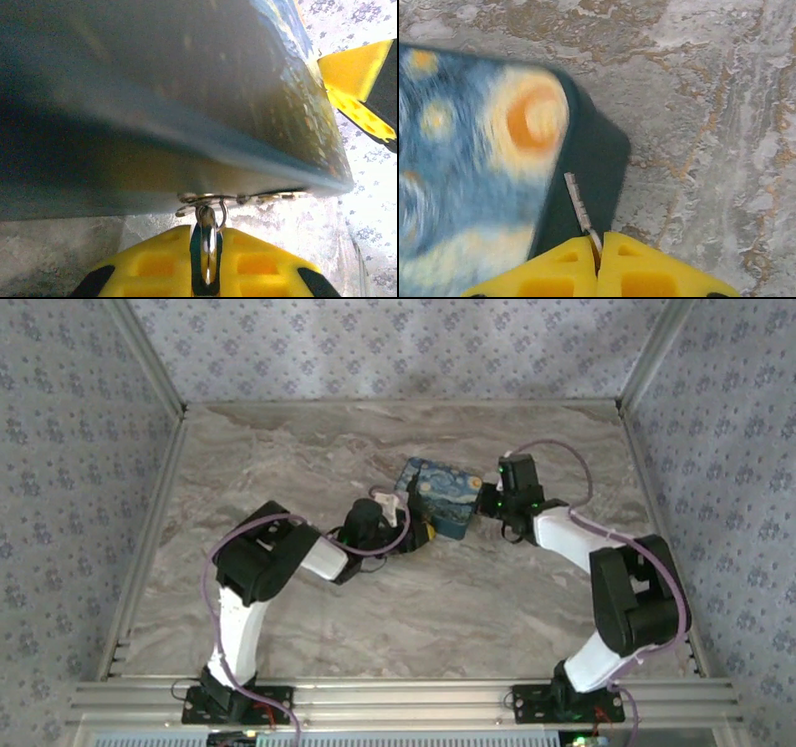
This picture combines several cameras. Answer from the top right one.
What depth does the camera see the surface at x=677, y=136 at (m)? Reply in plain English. 0.168 metres or so.
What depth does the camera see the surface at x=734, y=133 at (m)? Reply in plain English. 0.160 metres or so.
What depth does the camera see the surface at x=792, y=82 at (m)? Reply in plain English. 0.155 metres or so.
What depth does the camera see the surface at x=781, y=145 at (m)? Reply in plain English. 0.153 metres or so.
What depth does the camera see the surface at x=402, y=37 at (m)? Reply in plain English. 0.240 metres or so.
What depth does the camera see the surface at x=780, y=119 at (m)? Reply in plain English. 0.155 metres or so.
